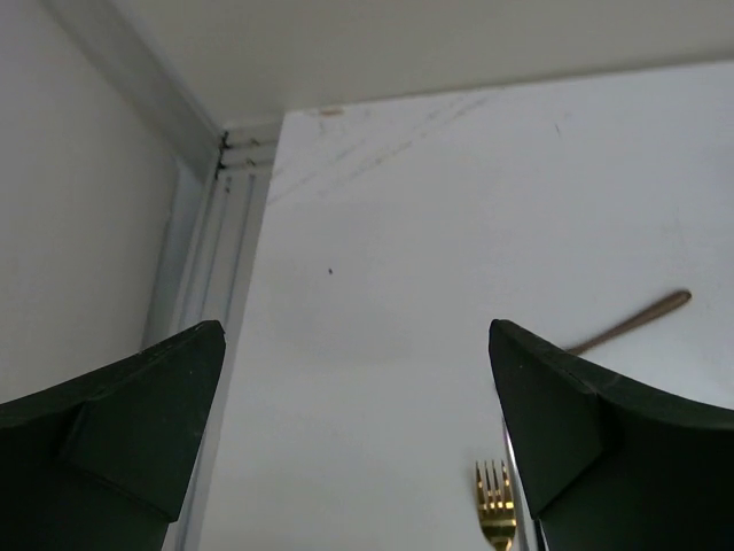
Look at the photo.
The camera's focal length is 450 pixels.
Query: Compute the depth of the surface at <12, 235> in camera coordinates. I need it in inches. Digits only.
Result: 13.7
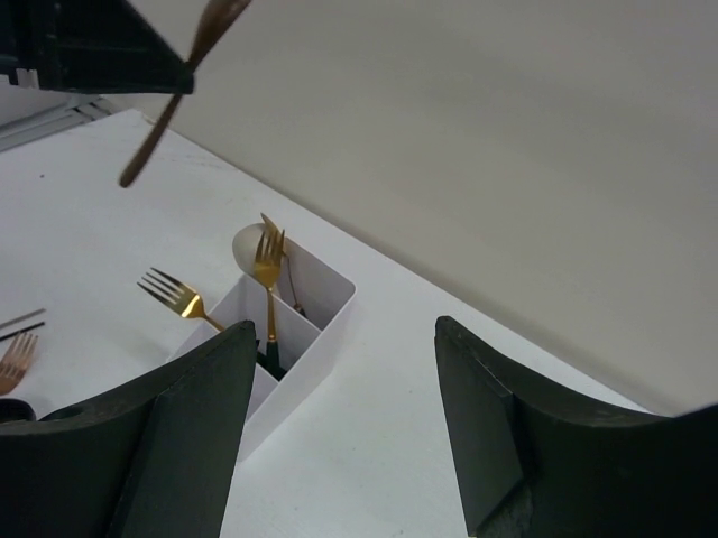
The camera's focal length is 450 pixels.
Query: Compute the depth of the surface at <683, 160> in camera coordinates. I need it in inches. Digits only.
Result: 14.9
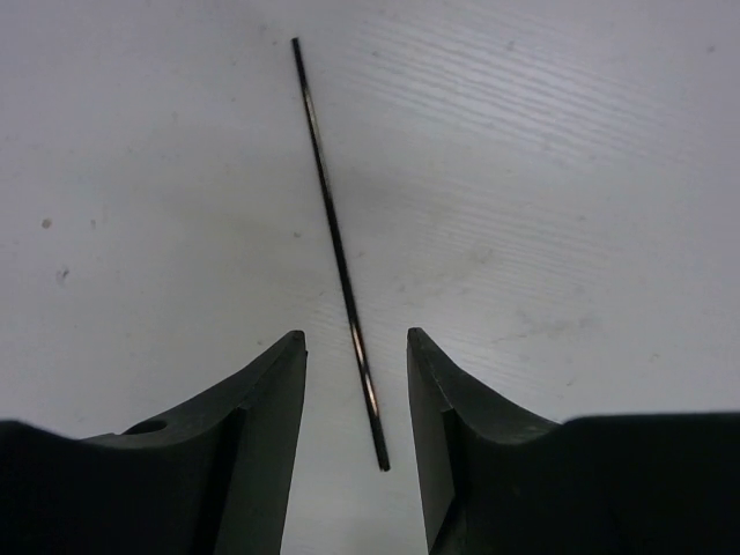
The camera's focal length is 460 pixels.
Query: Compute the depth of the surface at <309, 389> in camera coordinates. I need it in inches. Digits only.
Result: 9.9
